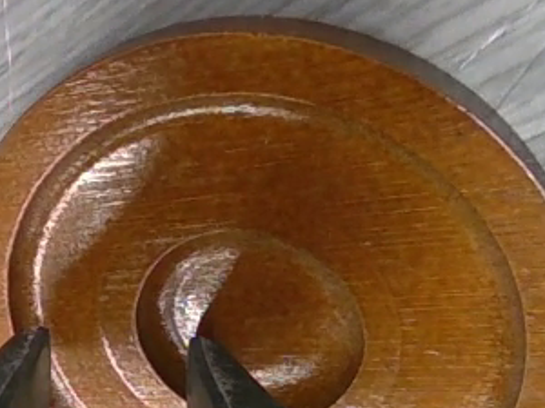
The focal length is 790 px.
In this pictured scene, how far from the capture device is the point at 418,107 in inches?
4.57

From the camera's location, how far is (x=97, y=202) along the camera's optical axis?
0.130 metres

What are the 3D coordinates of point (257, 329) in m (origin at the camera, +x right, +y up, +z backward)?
(-0.003, -0.022, -0.138)

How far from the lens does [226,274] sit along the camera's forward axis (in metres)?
0.134

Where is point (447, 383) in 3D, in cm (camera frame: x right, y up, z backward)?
(2.8, -3.0, -13.4)

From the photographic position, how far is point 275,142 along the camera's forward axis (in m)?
0.121

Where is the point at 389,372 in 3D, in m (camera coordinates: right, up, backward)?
(0.019, -0.029, -0.136)

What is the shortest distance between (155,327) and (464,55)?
0.224 feet

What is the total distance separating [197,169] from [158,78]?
0.016m

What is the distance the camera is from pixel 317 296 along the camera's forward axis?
0.133m

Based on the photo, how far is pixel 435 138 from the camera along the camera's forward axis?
11.7 cm

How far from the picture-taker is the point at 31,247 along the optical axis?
0.137m

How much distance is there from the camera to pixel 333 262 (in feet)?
0.422

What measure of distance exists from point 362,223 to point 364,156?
0.011 m

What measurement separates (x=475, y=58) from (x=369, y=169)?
0.87 inches

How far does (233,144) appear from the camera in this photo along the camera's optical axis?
0.121m

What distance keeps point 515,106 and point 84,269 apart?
0.074 metres

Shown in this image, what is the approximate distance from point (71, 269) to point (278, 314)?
37 mm
